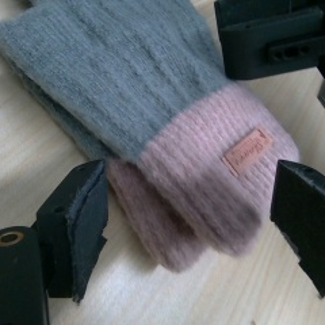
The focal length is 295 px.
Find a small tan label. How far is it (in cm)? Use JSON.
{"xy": [248, 151], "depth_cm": 13.3}
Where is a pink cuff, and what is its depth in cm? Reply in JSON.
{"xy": [203, 183], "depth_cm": 11.9}
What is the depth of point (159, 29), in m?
0.153
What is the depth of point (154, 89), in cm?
13.6
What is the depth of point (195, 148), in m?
0.124
